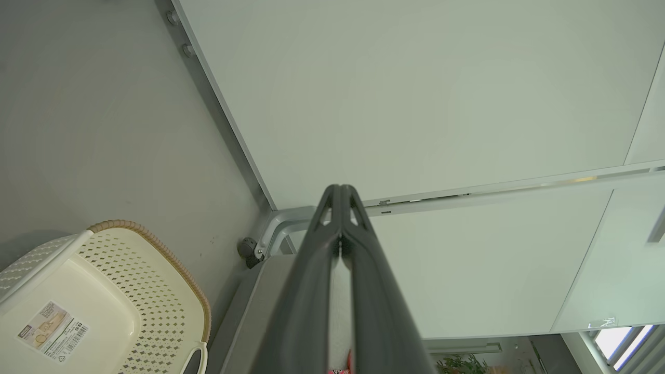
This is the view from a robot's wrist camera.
1. How far is the basket near x=156, y=291 from me, looking through this camera?
about 18in
2. How far is the spot at pixel x=55, y=246 from me, looking through this camera?
about 12in
3. How far is the spot at pixel x=205, y=34 from me, looking through this camera?
about 25in
4. How far is the spot at pixel x=362, y=91 from me, looking through this camera?
about 27in
5. How far is the spot at pixel x=555, y=78 from me, looking through this camera?
about 24in
